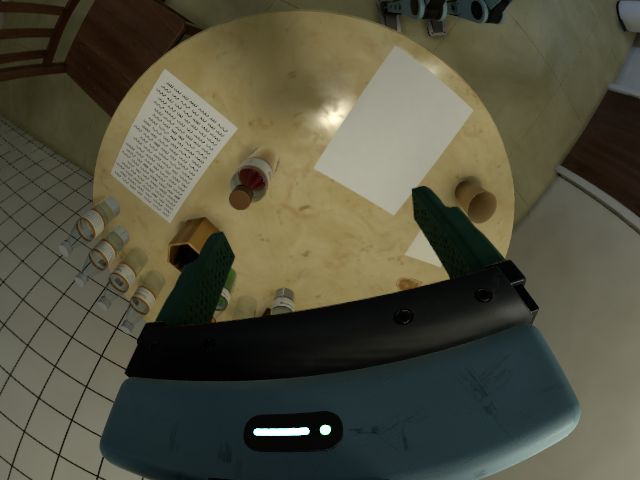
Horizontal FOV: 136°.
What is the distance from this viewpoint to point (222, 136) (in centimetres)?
48.6

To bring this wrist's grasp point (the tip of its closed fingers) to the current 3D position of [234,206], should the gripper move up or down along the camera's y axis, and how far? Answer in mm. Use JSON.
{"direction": "up", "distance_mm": 37}

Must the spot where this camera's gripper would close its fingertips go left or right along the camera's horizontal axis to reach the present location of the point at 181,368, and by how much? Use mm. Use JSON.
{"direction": "left", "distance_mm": 35}

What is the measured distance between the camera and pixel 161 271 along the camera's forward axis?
2.221 ft

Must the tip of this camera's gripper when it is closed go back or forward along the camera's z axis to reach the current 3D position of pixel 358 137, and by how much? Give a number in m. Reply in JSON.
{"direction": "forward", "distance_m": 0.341}

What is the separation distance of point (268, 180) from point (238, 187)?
0.065 metres

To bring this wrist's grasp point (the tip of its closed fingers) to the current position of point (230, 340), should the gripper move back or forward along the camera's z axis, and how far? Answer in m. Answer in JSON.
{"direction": "back", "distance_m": 0.089}

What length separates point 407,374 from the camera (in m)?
0.045

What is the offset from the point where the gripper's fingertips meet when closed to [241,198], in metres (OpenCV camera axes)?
(-0.105, -0.047, 0.198)

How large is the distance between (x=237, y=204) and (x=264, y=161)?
0.109 m

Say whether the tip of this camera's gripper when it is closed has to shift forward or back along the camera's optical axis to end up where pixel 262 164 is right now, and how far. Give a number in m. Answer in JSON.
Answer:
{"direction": "forward", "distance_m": 0.258}

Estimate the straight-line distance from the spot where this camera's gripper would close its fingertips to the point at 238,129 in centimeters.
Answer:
41.9

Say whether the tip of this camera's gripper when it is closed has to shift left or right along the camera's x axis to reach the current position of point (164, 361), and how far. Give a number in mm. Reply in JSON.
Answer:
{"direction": "left", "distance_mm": 42}

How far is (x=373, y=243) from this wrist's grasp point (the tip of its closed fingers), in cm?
49.4

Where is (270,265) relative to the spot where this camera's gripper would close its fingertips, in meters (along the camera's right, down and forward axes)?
(-0.123, 0.073, 0.511)

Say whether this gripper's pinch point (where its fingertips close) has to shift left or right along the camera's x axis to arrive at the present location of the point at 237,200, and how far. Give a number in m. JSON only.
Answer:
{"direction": "left", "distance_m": 0.111}

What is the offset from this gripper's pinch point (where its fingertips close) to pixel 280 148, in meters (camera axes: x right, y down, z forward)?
(-0.076, -0.171, 0.352)

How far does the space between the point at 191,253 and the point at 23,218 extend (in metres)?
1.207

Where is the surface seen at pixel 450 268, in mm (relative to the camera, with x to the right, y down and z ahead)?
(54, 12, 101)

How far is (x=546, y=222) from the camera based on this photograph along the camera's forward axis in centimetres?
124.4
